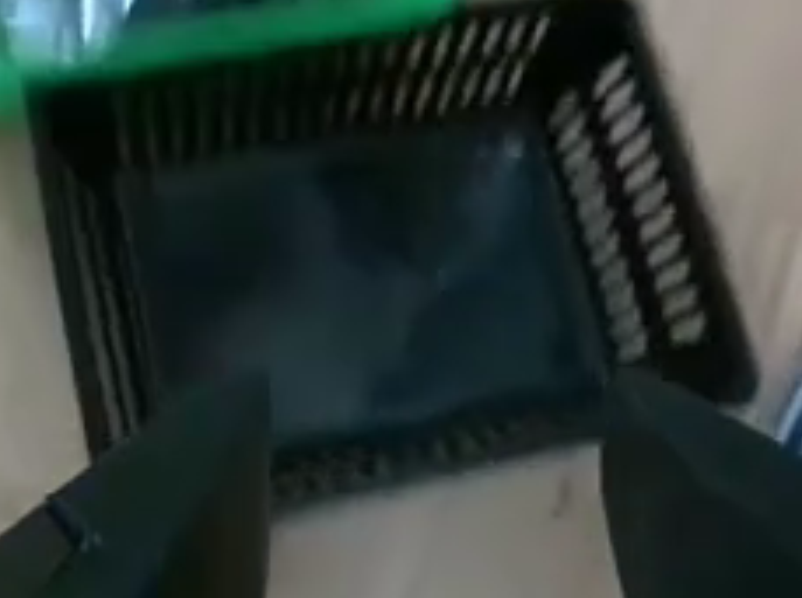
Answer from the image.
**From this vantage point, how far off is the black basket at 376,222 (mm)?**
Somewhere near 319 mm.

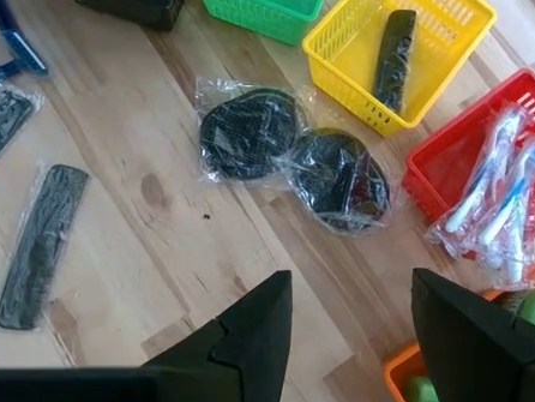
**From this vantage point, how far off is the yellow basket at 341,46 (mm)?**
Somewhere near 367 mm.

